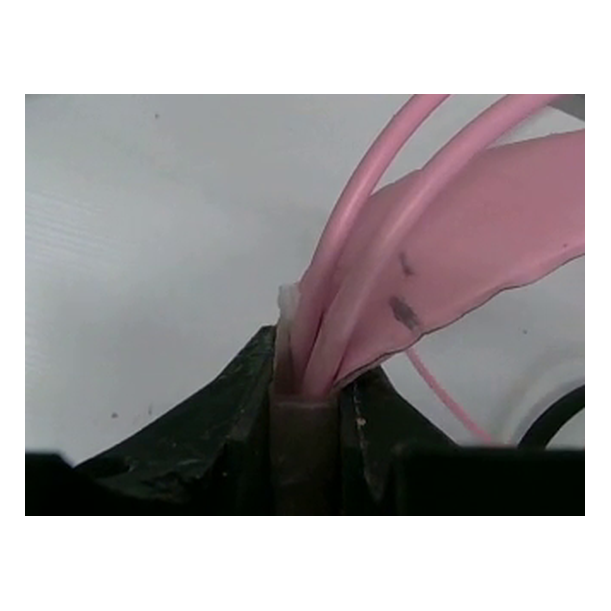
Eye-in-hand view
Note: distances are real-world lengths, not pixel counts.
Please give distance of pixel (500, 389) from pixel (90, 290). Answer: Roughly 31 centimeters.
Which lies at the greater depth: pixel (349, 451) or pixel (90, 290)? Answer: Pixel (90, 290).
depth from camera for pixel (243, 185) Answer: Roughly 46 centimeters.
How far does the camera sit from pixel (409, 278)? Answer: Roughly 12 centimeters.
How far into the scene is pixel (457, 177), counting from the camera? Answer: Roughly 12 centimeters.
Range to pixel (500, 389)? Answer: Roughly 53 centimeters.
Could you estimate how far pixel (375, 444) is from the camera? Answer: Roughly 9 centimeters.
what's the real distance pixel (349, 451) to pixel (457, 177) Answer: Roughly 6 centimeters.
